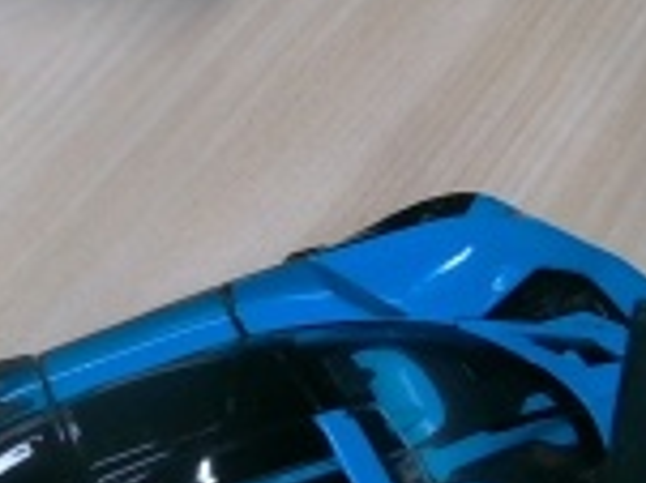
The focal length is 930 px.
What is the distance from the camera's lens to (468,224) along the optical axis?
0.125m

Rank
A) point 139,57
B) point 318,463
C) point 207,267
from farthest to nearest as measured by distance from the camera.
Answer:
point 139,57 > point 207,267 > point 318,463

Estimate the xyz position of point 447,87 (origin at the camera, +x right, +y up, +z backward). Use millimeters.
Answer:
(22, 29, -183)

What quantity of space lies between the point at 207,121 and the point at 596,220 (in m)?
0.068

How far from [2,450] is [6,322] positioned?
1.90 inches

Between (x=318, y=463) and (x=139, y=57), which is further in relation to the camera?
(x=139, y=57)

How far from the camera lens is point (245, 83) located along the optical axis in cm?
17.7

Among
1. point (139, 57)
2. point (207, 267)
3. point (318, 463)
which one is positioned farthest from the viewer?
point (139, 57)

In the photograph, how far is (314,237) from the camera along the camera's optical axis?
0.156m

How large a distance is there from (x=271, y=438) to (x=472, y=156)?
0.089 metres

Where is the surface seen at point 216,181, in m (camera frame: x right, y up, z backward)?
(-0.019, 0.010, -0.161)

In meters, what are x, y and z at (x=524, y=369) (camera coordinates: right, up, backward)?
(0.022, -0.015, -0.112)

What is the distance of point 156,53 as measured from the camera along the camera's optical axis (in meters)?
0.179

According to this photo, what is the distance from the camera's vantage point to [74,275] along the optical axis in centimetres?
14.5

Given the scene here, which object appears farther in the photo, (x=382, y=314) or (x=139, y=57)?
(x=139, y=57)

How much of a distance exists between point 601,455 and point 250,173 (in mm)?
82

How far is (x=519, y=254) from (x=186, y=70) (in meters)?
0.082

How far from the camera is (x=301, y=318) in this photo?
0.112 m

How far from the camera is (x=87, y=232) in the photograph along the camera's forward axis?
151 millimetres

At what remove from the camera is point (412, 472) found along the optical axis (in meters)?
0.097

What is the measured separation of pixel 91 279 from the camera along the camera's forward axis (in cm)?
14.5

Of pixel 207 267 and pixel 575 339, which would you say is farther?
pixel 207 267
